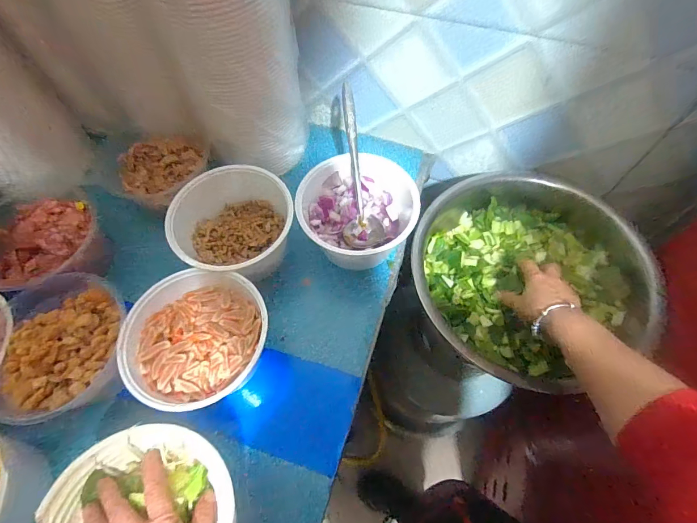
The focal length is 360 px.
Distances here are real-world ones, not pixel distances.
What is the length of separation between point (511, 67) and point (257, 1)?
0.35 meters

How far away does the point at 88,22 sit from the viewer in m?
0.48

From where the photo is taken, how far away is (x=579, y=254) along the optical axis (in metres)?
0.59

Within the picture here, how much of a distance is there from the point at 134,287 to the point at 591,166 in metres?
0.74

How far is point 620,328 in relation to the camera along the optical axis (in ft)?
1.76

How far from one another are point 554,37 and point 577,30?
0.080ft

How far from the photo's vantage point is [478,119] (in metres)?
0.59

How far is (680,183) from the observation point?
1.759ft

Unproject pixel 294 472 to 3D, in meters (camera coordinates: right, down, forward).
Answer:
(-0.066, 0.257, 0.441)

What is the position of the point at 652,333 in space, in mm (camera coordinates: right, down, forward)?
(418, 99, 497)

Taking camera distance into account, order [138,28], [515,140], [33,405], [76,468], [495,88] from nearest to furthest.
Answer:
[76,468] → [33,405] → [138,28] → [495,88] → [515,140]

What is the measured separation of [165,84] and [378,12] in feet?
1.06

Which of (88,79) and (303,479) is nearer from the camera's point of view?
(303,479)

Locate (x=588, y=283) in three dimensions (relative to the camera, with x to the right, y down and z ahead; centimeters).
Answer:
(36.4, 3.3, 54.8)

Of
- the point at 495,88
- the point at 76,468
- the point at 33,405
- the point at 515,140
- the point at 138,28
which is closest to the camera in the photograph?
the point at 76,468

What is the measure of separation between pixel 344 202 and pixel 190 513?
1.397ft

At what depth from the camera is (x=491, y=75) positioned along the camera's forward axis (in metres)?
0.52

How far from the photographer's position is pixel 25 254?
1.658 feet

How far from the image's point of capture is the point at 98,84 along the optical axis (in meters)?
0.58

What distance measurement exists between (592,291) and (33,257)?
31.94 inches

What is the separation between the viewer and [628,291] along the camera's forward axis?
0.54 metres

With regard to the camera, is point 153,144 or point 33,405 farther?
point 153,144

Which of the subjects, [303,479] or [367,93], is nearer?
[303,479]
